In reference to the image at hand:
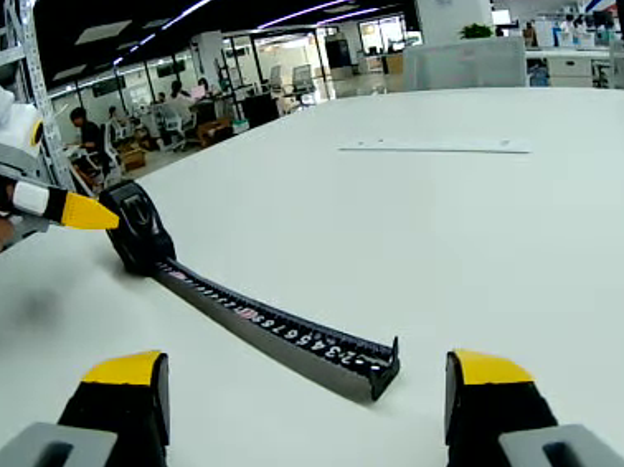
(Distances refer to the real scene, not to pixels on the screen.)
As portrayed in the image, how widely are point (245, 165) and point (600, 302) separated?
547mm

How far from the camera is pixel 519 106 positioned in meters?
0.589

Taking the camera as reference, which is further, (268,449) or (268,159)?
(268,159)

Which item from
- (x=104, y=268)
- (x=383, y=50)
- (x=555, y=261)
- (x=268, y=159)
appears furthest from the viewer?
(x=383, y=50)

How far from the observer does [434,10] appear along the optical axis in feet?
13.367

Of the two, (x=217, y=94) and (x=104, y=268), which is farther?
(x=217, y=94)

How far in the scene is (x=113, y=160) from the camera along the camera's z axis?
12.784 feet

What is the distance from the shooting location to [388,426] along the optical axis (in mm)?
136

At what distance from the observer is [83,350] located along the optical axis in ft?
0.705

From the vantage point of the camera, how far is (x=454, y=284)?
8.22 inches

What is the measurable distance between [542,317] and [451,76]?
3.343ft

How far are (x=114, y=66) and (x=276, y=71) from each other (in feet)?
9.084

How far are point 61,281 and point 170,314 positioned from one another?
199 mm

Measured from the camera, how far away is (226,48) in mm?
4914

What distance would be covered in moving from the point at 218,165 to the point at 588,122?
0.670m

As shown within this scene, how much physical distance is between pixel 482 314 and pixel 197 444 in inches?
6.54

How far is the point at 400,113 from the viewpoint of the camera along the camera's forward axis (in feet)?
2.399

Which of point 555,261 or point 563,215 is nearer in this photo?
point 555,261

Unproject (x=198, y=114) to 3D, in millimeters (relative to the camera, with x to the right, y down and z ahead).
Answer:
(-1735, -1782, 4899)

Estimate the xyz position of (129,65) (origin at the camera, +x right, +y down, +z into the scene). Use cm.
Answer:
(-305.5, -270.8, 471.8)

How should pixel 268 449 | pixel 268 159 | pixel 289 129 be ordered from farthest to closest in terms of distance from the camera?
pixel 289 129
pixel 268 159
pixel 268 449

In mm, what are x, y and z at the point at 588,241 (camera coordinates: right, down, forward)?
(203, 13, 198)

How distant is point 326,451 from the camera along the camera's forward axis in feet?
0.430
